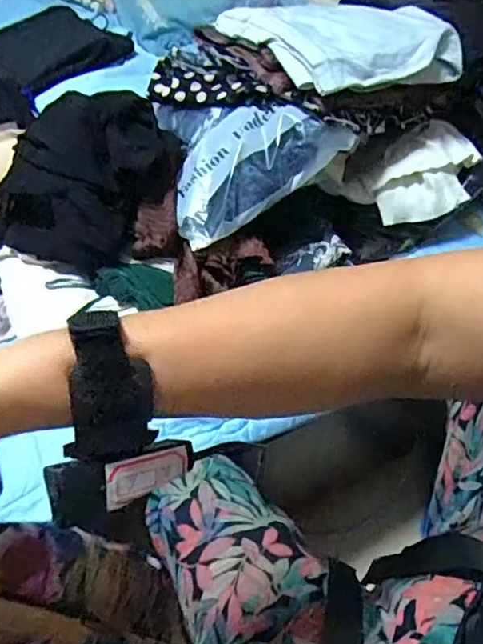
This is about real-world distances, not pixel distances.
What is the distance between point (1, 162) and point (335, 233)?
52.4 centimetres

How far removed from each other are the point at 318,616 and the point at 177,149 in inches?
21.80

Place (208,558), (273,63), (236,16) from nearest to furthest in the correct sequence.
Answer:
(208,558) → (273,63) → (236,16)

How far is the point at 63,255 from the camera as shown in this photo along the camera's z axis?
0.709m

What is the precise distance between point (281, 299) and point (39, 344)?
11.7 cm

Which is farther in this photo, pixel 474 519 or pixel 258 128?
pixel 258 128

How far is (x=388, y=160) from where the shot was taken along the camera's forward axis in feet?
2.387

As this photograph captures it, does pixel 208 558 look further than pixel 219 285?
No

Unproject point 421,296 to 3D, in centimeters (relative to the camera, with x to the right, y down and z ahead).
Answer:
(9.2, -1.3, 27.8)

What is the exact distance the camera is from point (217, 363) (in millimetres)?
266

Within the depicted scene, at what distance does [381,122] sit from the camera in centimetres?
69.6

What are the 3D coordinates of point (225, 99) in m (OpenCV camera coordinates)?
(-0.020, -0.283, 0.706)

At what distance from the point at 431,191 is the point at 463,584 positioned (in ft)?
1.712

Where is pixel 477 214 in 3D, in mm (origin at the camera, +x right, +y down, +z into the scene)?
(343, -157, 785)

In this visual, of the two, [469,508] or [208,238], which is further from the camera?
[208,238]

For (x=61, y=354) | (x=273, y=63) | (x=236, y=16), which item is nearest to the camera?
(x=61, y=354)

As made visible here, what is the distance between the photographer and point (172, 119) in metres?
0.754

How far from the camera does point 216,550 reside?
52.8 centimetres

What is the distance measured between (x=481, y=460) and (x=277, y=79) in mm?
493

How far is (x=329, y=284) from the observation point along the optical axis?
293 mm

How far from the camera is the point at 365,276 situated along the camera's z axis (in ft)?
0.968

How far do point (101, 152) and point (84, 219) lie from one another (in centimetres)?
8.4

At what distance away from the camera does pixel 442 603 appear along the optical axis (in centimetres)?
36.3
